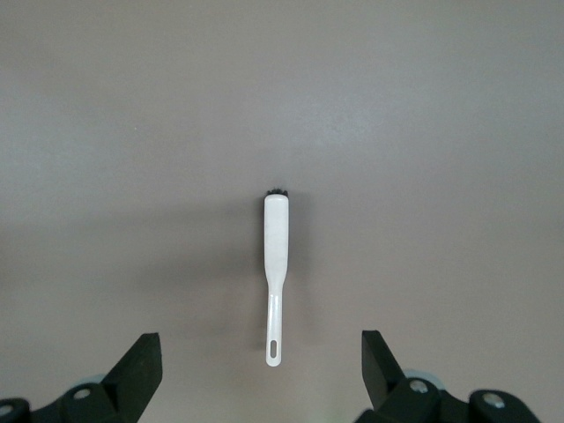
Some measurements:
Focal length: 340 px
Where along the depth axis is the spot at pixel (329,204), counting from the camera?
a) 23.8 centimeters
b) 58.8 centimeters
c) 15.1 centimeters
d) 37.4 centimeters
b
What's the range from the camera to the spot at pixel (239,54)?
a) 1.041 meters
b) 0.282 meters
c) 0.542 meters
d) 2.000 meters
c
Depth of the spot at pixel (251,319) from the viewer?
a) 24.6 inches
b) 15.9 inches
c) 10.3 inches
a
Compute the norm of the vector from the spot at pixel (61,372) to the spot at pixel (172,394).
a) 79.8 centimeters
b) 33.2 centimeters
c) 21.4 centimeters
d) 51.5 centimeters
c
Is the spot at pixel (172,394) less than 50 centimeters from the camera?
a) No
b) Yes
a
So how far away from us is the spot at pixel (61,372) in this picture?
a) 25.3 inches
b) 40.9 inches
a
